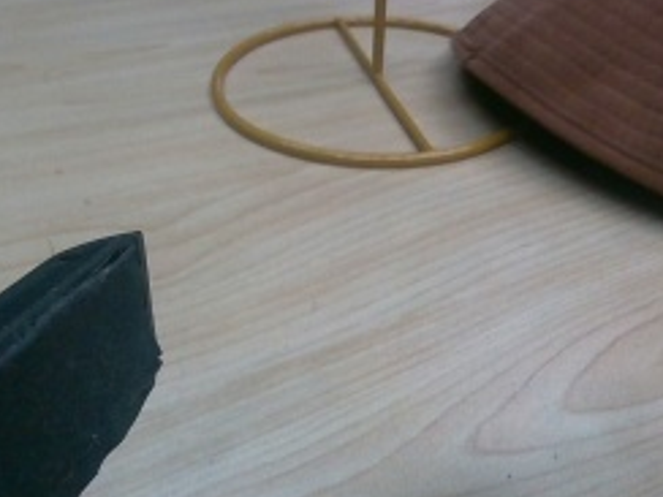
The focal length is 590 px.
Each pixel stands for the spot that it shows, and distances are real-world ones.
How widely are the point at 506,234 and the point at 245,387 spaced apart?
0.102 metres

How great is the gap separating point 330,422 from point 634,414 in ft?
0.252

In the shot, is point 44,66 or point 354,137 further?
point 44,66

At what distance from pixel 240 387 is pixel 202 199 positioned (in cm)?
8.7

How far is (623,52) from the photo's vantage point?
0.690 ft

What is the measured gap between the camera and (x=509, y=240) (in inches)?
7.74

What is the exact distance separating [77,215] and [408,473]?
0.476 ft

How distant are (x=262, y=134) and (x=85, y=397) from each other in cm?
18.3

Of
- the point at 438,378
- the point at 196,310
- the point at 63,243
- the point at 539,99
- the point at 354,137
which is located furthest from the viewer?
the point at 354,137

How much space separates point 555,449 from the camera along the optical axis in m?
0.137

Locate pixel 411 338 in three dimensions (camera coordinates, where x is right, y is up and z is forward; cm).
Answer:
(2.3, -2.5, 16.5)

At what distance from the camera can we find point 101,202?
21.8 centimetres

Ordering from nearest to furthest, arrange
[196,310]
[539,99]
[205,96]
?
[196,310], [539,99], [205,96]

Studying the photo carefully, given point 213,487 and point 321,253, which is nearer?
point 213,487

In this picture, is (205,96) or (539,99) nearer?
(539,99)

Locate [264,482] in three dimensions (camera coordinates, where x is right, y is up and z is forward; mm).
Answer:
(-15, -52, 134)

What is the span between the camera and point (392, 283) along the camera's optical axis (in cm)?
18.2

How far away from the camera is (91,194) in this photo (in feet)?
0.728

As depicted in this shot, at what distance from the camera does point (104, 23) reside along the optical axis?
14.12 inches

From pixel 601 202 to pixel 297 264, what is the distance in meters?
0.117

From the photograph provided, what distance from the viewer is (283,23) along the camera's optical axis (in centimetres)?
35.5

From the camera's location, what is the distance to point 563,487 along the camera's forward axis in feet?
0.426

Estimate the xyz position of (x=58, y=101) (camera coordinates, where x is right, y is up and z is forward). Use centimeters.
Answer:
(-12.5, 6.8, 28.0)
